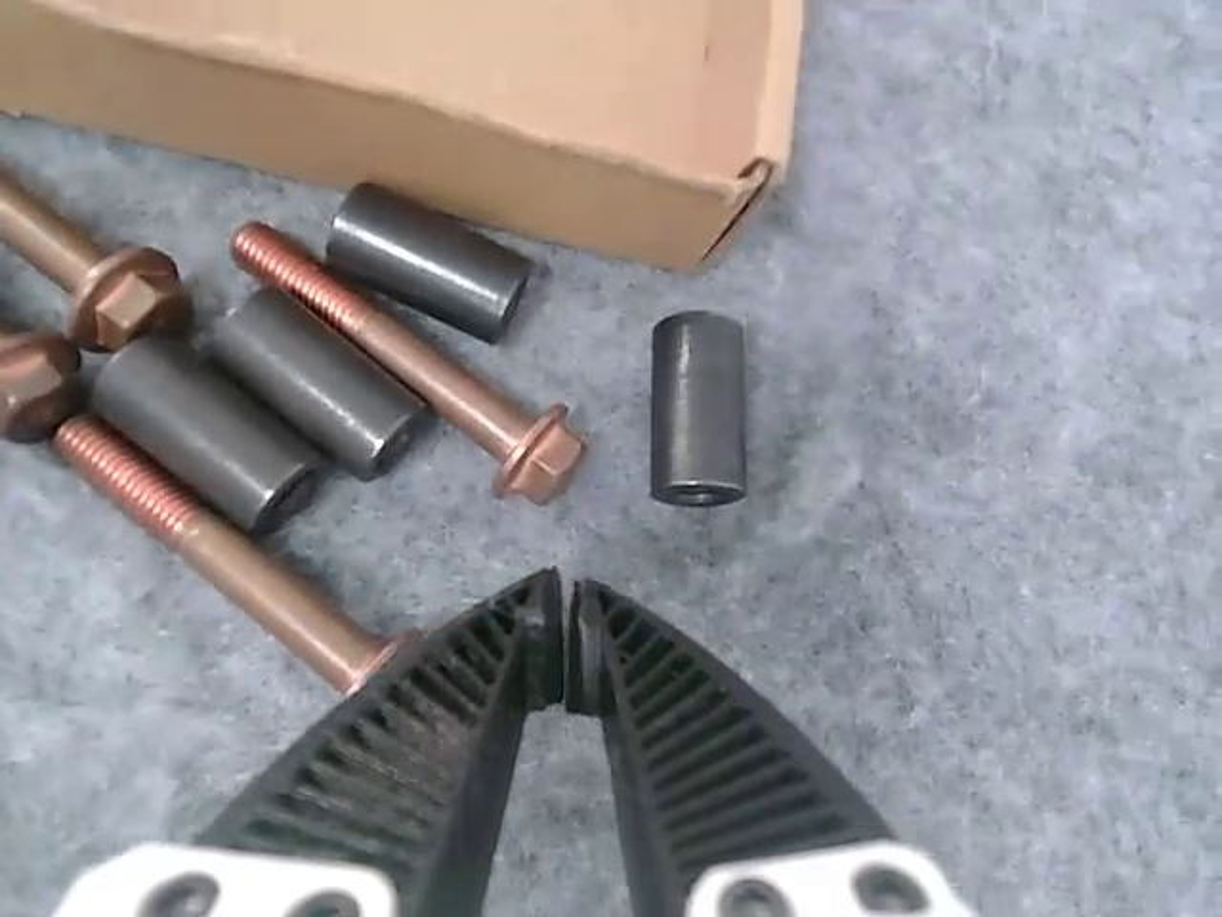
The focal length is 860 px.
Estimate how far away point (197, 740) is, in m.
0.141
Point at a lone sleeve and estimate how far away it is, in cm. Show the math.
Pixel: (697, 405)
Opposite edges: (698, 312), (698, 505)
Size in pixels = 505 − 312 = 193 px
Real size ≈ 3.7 cm
Depth = focal length × real size / size in pixels = 860 × 3.7 / 193 = 16.5 cm
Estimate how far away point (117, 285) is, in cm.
14.3
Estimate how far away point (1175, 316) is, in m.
0.211
